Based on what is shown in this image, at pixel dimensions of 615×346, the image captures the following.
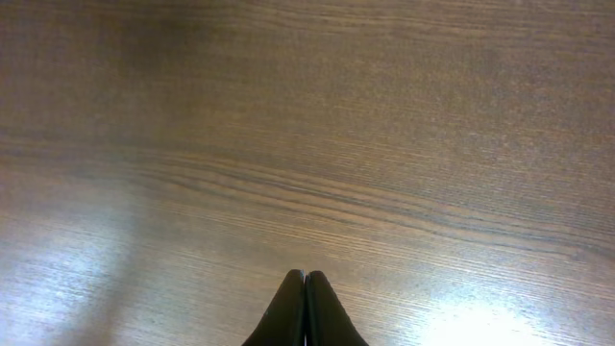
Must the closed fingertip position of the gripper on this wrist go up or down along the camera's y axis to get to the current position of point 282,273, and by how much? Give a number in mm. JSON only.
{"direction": "down", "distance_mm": 65}

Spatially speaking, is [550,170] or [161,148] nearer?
[550,170]

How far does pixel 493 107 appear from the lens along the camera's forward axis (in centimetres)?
26.7

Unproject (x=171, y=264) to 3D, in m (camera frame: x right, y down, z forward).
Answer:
(-0.139, 0.097, 0.324)

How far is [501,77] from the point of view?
265 millimetres

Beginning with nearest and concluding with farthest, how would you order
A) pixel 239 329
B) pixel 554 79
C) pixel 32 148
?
pixel 554 79, pixel 239 329, pixel 32 148

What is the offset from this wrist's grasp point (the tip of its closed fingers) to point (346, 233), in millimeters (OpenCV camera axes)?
(39, 23, 198)

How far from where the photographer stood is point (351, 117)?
0.287 meters

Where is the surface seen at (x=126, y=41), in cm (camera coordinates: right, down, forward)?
(-18.4, -13.4, 31.8)

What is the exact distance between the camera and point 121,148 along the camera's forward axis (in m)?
0.326

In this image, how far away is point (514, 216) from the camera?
26.9cm

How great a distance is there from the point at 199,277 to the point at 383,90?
0.258 meters

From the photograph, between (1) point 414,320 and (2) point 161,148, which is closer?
(1) point 414,320

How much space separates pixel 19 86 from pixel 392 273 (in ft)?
1.448

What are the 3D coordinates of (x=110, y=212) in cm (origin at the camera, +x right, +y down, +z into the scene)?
(-20.9, 4.4, 33.2)

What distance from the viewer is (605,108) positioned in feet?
0.832

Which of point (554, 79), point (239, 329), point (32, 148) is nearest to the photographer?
point (554, 79)

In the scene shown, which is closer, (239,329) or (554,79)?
(554,79)

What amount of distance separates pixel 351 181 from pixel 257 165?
0.091m

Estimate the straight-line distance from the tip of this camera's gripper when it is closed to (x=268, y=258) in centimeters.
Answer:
22.1

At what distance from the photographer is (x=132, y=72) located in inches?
12.55

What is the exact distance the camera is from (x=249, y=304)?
31.3cm

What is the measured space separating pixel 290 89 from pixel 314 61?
3.4cm

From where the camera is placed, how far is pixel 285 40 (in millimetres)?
292

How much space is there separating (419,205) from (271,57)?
0.637 ft

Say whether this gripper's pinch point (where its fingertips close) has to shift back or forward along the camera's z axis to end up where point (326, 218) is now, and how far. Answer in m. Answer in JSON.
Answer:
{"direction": "forward", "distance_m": 0.200}

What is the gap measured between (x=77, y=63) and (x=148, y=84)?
8.7cm
